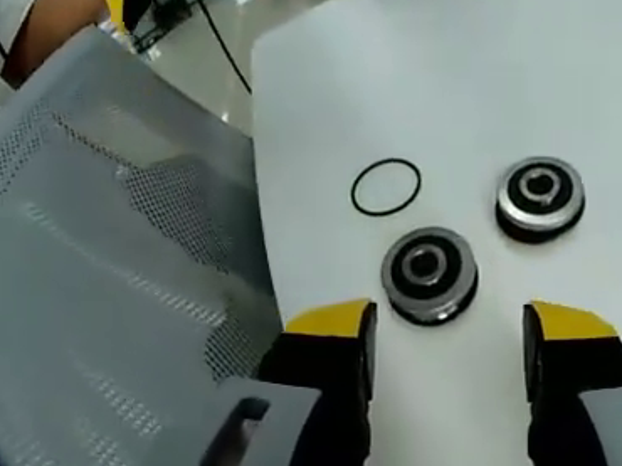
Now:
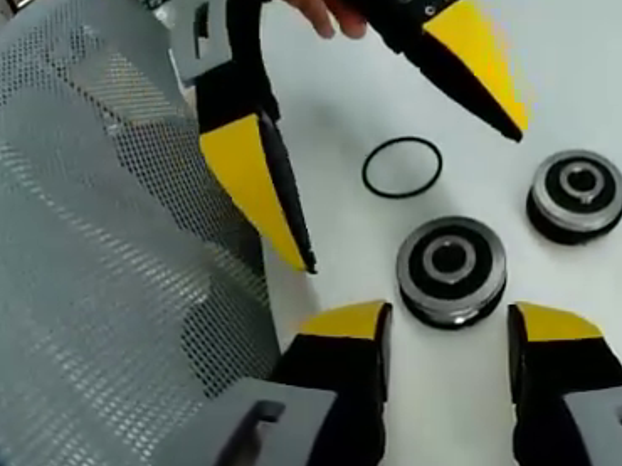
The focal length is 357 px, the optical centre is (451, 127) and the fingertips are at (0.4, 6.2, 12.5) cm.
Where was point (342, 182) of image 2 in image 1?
[334, 204]
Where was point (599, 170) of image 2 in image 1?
[556, 174]
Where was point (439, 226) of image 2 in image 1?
[416, 236]
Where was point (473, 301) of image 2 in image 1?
[448, 299]
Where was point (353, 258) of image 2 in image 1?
[347, 270]
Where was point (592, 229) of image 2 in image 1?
[553, 228]
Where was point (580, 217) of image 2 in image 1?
[540, 219]
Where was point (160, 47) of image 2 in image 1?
[159, 96]
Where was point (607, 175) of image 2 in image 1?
[564, 178]
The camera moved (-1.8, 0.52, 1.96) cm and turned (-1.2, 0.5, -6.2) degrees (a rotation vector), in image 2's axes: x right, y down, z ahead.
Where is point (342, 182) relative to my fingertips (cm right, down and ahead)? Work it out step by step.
In image 1: (334, 204)
Lens distortion: too large to triangulate
Depth ~ 18.4 cm
Right of the camera ~ -5.9 cm
Down from the camera ~ 3.0 cm
From the fingertips = (right, down, depth) - fingertips = (-5.9, 3.0, 18.4) - (0.4, 6.2, 12.5) = (-6.3, -3.2, 5.9) cm
If I closed now, would that point be between the fingertips? no
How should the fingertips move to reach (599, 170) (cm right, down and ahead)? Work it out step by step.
In image 1: (556, 174)
Lens distortion: too large to triangulate
Depth ~ 14.7 cm
Right of the camera ~ 6.5 cm
Down from the camera ~ 1.9 cm
From the fingertips = (right, down, depth) - fingertips = (6.5, 1.9, 14.7) - (0.4, 6.2, 12.5) = (6.1, -4.3, 2.2) cm
If I closed now, would that point be between the fingertips? no
